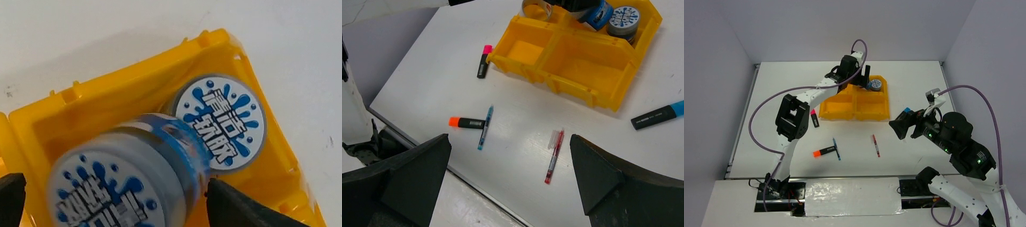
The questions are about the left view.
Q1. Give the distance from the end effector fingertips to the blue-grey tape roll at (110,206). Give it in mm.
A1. 9 mm

